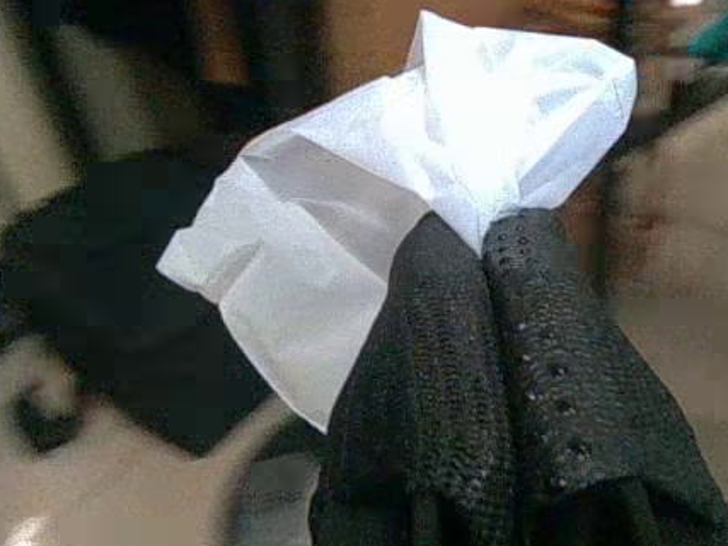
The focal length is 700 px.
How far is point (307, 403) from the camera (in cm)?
12.6
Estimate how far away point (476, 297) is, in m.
0.071
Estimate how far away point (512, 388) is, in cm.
6.2
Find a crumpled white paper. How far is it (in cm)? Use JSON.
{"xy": [415, 173], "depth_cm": 9.9}
